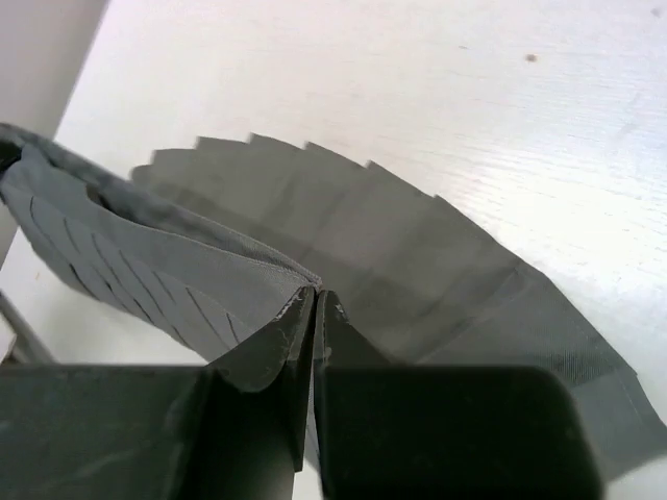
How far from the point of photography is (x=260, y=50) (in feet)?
1.53

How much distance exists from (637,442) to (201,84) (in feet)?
1.79

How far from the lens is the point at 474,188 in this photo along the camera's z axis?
0.995ft

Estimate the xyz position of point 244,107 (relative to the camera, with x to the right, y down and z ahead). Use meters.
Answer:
(-0.101, -0.168, 0.460)

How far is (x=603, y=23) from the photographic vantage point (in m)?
0.28

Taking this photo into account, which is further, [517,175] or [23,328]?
[23,328]

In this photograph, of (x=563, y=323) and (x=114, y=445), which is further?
(x=563, y=323)

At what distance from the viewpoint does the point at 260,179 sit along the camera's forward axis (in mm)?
409

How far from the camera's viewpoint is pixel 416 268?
11.96 inches

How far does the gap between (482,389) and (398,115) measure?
0.35 metres

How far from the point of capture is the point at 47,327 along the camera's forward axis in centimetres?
58.9

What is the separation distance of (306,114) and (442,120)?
0.14m

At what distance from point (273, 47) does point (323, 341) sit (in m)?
0.45

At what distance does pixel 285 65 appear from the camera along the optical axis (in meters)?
0.44

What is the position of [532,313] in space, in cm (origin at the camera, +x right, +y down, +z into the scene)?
(12.6, 3.6, 25.8)

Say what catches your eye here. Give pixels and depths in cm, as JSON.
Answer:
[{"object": "pleats", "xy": [417, 250], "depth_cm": 30.6}]

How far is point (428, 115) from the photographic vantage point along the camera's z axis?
33.6 cm

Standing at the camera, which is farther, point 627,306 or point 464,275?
point 464,275
